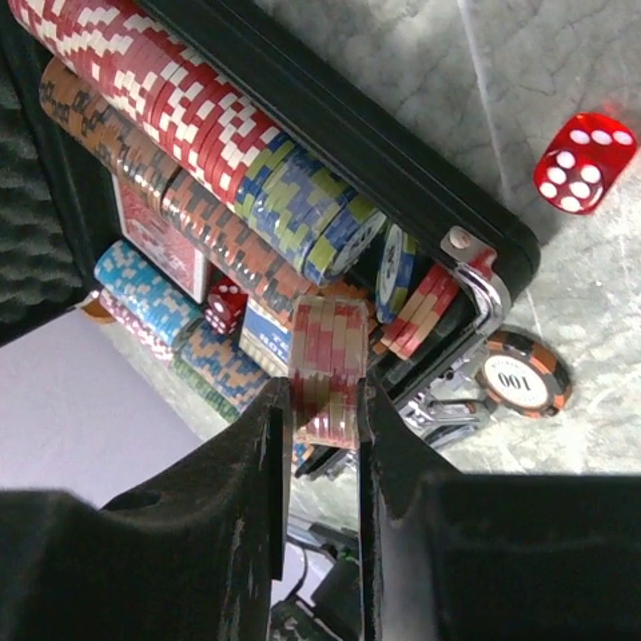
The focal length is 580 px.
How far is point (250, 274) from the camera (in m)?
0.215
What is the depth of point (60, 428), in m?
0.712
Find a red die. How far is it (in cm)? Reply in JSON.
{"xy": [590, 150], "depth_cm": 13.1}
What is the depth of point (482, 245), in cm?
15.8
